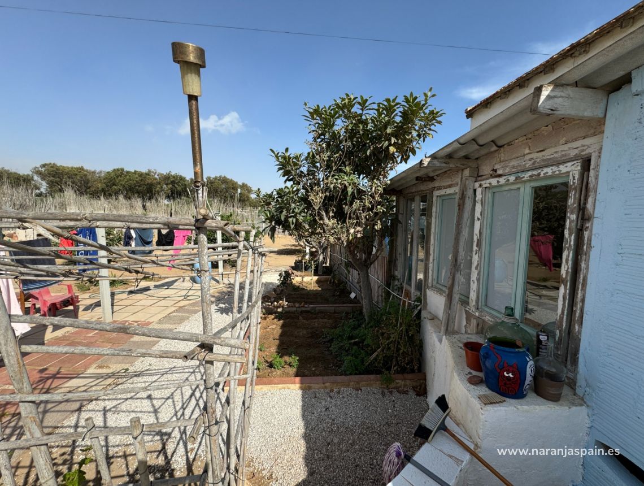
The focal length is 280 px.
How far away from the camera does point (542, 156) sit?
244cm

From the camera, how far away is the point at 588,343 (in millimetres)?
2000

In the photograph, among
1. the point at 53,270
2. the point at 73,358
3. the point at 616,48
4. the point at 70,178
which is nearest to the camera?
the point at 616,48

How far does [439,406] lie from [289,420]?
1.92 meters

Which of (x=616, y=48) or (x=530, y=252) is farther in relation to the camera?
(x=530, y=252)

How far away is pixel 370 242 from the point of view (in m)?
5.53

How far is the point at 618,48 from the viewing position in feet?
4.87

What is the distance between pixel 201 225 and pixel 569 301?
2.74m

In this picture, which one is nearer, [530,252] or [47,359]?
[530,252]

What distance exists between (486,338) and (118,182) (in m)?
39.5

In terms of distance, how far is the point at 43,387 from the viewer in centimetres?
415

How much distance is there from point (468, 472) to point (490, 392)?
2.06 feet

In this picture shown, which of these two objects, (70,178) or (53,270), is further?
(70,178)

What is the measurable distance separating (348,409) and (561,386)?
2405 millimetres

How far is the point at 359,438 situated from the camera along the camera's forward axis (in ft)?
10.4

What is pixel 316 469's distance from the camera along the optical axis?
279 centimetres

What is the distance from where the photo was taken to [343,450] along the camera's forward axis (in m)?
3.02

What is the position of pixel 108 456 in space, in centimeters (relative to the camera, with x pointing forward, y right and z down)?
(294, -227, 228)

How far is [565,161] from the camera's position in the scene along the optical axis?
7.29 feet

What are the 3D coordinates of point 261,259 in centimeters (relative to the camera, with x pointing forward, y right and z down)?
(332, -73, 19)

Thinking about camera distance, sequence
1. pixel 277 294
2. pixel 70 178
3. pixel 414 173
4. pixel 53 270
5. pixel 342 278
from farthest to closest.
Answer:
pixel 70 178, pixel 342 278, pixel 277 294, pixel 414 173, pixel 53 270

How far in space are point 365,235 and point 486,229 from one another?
2364 millimetres

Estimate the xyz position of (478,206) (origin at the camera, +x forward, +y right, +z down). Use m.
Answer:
(3.27, 1.86, -0.43)
